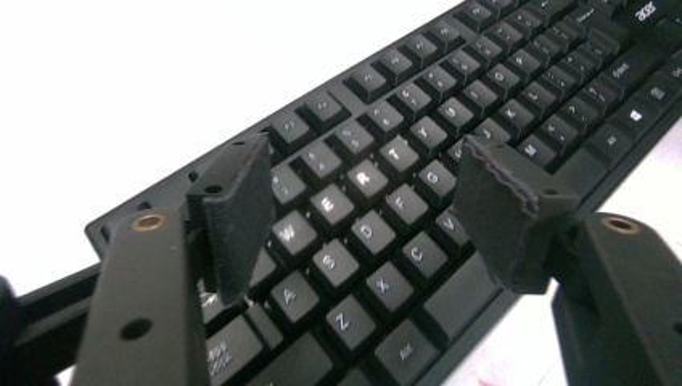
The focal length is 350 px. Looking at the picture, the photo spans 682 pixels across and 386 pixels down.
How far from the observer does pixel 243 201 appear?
3.35 inches

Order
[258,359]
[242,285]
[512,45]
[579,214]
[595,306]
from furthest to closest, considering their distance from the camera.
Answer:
[512,45]
[579,214]
[258,359]
[242,285]
[595,306]

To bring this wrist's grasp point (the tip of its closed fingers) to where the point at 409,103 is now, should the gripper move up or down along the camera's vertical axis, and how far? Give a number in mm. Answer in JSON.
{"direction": "up", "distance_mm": 37}

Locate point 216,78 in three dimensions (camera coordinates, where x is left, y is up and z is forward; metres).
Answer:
(0.070, 0.065, 0.195)

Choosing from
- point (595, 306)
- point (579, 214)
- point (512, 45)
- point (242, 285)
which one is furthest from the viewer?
point (512, 45)

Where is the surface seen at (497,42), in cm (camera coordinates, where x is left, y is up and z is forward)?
(-8.6, 8.3, 19.1)

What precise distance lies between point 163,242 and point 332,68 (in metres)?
0.16

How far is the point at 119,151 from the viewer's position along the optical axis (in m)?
0.17

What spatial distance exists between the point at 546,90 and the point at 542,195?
12.8 centimetres

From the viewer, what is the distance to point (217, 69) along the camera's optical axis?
198 millimetres

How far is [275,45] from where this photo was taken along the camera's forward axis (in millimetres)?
210

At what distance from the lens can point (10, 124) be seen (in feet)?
0.57

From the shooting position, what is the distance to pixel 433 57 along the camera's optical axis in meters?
0.18

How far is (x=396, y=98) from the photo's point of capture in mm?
167

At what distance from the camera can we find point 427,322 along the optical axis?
12.5cm

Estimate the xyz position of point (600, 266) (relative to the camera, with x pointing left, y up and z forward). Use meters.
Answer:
(-0.047, -0.013, 0.062)

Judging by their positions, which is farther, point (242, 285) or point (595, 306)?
point (242, 285)

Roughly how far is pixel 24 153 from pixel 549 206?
0.713 feet

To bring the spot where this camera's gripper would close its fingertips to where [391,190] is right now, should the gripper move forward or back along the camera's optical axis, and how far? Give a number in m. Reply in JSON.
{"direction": "forward", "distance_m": 0.041}

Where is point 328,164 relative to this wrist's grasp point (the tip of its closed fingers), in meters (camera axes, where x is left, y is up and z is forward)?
(0.010, 0.007, 0.039)

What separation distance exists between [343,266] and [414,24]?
175mm

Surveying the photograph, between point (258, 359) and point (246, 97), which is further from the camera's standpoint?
point (246, 97)

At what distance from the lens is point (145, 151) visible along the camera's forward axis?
0.556ft

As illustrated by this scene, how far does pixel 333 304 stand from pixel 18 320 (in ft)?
0.29

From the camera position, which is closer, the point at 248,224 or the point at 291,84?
the point at 248,224

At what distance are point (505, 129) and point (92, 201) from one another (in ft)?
0.63

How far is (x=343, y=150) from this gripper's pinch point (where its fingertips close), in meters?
0.05
